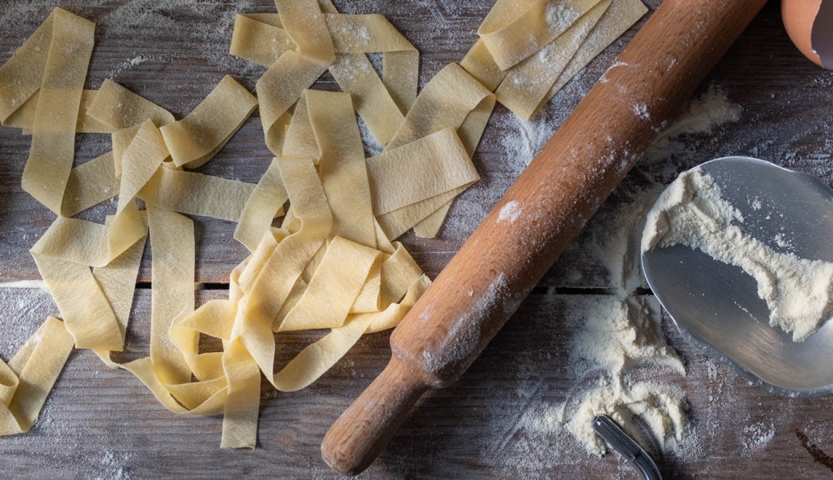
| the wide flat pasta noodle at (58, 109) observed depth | 18.9 inches. |
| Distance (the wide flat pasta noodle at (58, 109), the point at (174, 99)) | 2.4 inches. |
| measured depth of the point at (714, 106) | 18.8 inches. |
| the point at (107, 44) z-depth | 19.2 inches. |
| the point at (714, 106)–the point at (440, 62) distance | 5.7 inches. |
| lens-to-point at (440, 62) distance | 19.2 inches. |
